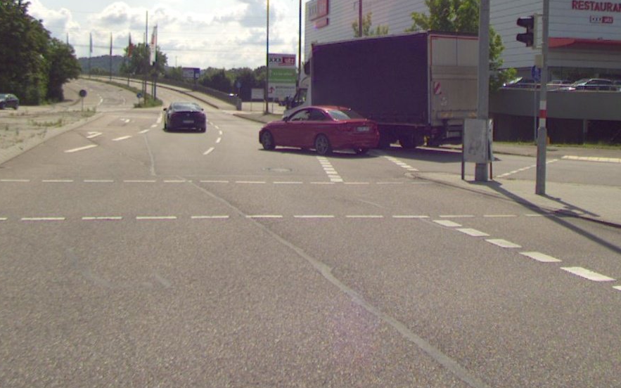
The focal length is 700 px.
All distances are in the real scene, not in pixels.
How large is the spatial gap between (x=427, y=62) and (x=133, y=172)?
10.6 metres

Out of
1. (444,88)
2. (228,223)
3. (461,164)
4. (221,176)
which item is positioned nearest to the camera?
(228,223)

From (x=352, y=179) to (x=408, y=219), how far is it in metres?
4.74

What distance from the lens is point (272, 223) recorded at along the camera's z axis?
893 cm

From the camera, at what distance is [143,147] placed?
2179 cm

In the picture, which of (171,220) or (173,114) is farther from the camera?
(173,114)

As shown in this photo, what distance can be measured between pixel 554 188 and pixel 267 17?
55339 mm

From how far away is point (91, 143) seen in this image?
22.7m

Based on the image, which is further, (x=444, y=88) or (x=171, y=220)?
(x=444, y=88)

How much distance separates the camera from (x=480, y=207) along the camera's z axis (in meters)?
10.8

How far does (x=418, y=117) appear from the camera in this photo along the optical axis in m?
21.7

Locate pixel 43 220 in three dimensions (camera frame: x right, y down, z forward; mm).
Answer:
(-3297, 307, 8714)

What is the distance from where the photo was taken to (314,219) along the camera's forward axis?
9280 millimetres

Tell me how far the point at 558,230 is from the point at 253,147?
1497 centimetres

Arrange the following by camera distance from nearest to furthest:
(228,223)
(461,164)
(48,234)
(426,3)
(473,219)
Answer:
(48,234)
(228,223)
(473,219)
(461,164)
(426,3)

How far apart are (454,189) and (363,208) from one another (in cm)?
334

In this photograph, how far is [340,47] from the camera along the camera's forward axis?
2464 centimetres

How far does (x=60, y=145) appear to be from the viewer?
2133cm

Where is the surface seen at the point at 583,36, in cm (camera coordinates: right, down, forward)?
(3059, -1695, 7687)

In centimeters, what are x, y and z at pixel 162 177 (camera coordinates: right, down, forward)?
(-287, -32, 1358)

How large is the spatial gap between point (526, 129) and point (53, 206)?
1347 inches

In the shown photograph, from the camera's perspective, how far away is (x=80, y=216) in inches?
355

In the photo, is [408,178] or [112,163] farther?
[112,163]
